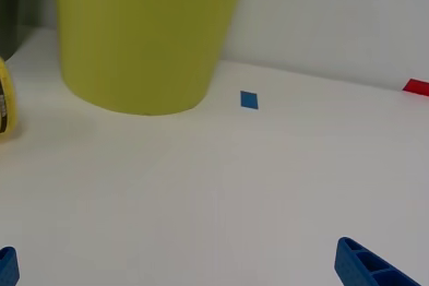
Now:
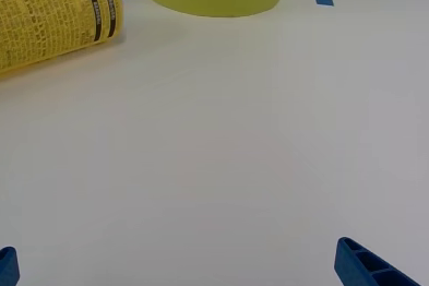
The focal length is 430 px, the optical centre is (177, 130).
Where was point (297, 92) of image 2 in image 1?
[196, 212]
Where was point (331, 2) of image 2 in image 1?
[256, 106]
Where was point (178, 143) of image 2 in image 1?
[43, 274]
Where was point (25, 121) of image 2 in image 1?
out of view
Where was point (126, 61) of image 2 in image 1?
[15, 161]
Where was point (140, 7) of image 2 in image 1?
[53, 95]
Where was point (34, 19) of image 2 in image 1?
out of view
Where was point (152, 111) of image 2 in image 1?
[25, 229]
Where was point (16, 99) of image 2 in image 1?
out of view
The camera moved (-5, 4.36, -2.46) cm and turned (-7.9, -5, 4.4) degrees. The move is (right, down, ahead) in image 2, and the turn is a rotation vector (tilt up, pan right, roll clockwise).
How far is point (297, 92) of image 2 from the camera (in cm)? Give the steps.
Match in image 1: (196, 212)
Lens distortion: small
With the camera's turn undone = (196, 212) rotated by (7.9, 5, -4.4) degrees = (237, 149)
Shift in x = 237 - 297 = -60 px
Pixels from centre = 237 - 177 = 60 px
Depth = (focal length * move right - pixels from centre * move ahead) / shift = (430 * (-5) - 60 * (-2.46)) / (-60) = (-2150 - (-147.6)) / (-60) = -2002.4 / (-60) = 33.4 cm
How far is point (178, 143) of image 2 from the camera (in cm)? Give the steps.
Match in image 1: (43, 274)
Lens distortion: small
With the camera's turn undone = (43, 274) rotated by (7.9, 5, -4.4) degrees = (96, 216)
Shift in x = 96 - 178 = -82 px
Pixels from centre = 96 - 177 = -81 px
Depth = (focal length * move right - pixels from centre * move ahead) / shift = (430 * (-5) - (-81) * (-2.46)) / (-82) = (-2150 - 199.26) / (-82) = -2349.26 / (-82) = 28.6 cm
